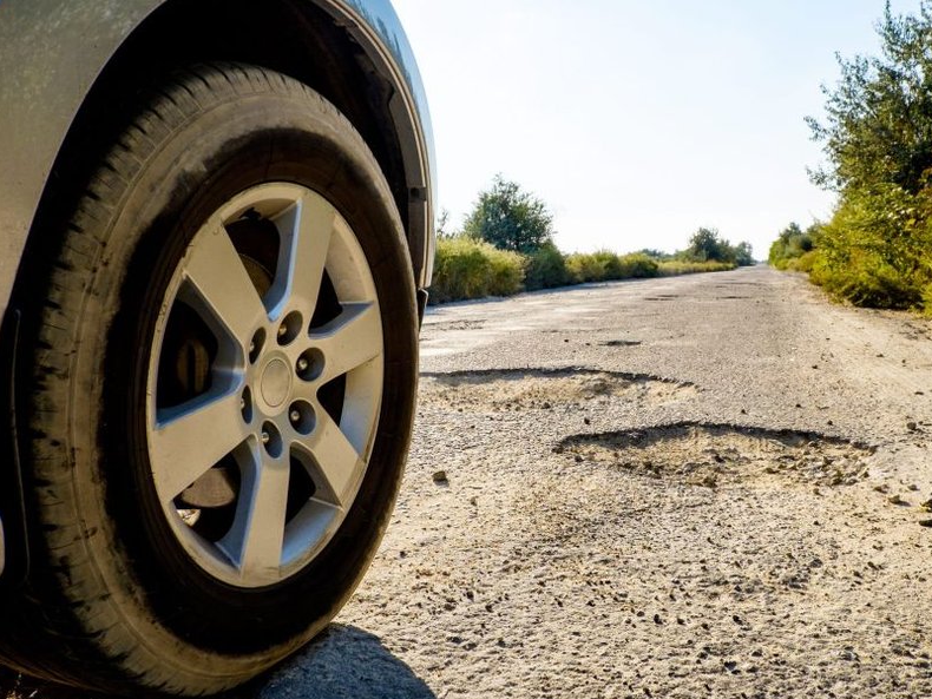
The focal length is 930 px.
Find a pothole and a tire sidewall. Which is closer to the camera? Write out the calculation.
Pothole: pixel (723, 454), depth: about 245.9 cm
Tire sidewall: pixel (120, 397), depth: about 98.5 cm
Compare the depths: 98.5 < 245.9
Closer to the camera: tire sidewall
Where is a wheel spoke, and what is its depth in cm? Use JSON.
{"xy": [260, 515], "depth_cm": 117.4}
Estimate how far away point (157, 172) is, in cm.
101.6
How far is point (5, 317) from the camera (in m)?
0.904
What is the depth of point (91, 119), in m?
1.031
